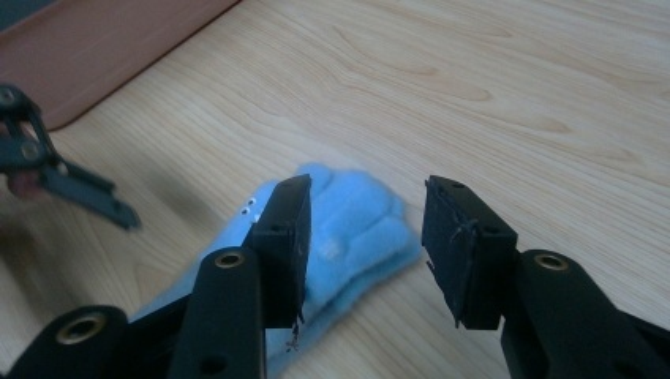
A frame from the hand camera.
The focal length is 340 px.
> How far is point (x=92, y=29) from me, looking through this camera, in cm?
24.0 centimeters
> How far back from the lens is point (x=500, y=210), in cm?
18.6 centimeters
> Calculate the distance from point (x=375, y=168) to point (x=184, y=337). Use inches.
6.7 inches
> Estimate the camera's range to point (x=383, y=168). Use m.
0.210 meters
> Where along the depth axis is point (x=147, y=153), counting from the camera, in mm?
240 millimeters
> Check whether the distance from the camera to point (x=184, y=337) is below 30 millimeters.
No
